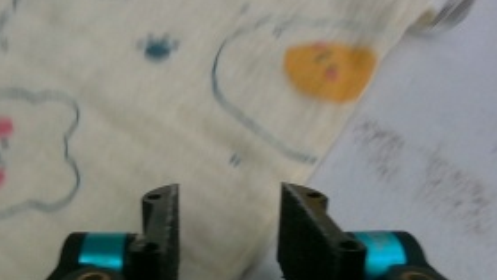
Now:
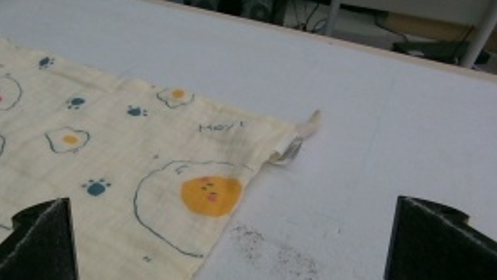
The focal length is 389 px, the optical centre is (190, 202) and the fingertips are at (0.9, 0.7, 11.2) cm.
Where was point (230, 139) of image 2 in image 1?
out of view
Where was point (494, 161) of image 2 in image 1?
out of view
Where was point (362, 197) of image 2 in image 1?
out of view
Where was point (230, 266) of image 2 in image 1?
[354, 182]
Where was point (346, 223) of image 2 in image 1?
out of view
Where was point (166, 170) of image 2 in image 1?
[260, 28]
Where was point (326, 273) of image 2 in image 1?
out of view
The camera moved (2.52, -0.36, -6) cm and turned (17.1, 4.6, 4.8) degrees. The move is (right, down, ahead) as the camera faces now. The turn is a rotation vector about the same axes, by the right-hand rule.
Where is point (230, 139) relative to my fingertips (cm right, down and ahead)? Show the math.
Match in image 1: out of view, so can't triangulate
Depth by eye ≈ 26.5 cm
Right of the camera = (x − centre x) × depth ÷ focal length = (230 − 190) × 26.5 ÷ 389 = 2.7 cm
Down from the camera = (y − centre y) × depth ÷ focal length = (139 − 202) × 26.5 ÷ 389 = -4.3 cm
From the fingertips = (right, down, depth) − fingertips = (2.7, -4.3, 26.5) − (0.9, 0.7, 11.2) = (1.8, -5.0, 15.3) cm
Between the fingers? no
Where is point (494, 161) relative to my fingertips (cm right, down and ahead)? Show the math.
Match in image 1: out of view, so can't triangulate
Depth by eye ≈ 25.6 cm
Right of the camera ≈ 20.3 cm
Down from the camera ≈ -2.8 cm
From the fingertips = (right, down, depth) − fingertips = (20.3, -2.8, 25.6) − (0.9, 0.7, 11.2) = (19.4, -3.5, 14.4) cm
Between the fingers? no
